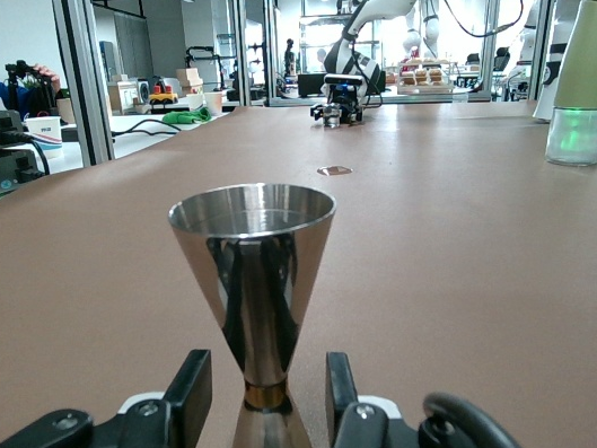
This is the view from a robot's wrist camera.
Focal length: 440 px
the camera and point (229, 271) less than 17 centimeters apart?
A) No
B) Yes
B) Yes

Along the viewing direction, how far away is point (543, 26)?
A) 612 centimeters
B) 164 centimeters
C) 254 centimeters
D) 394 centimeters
B) 164 centimeters

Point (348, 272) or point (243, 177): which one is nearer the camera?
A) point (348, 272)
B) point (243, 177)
A) point (348, 272)

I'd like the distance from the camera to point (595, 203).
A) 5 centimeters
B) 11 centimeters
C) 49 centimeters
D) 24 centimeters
C) 49 centimeters

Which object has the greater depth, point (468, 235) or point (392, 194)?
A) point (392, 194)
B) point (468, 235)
A) point (392, 194)

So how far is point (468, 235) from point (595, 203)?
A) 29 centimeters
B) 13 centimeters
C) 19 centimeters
C) 19 centimeters

